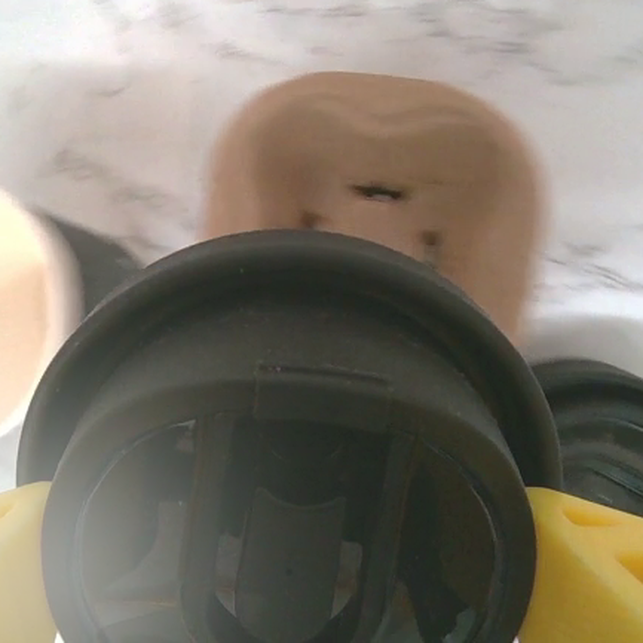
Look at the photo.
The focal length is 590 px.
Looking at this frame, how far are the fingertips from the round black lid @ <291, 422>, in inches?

It's 1.1 inches.

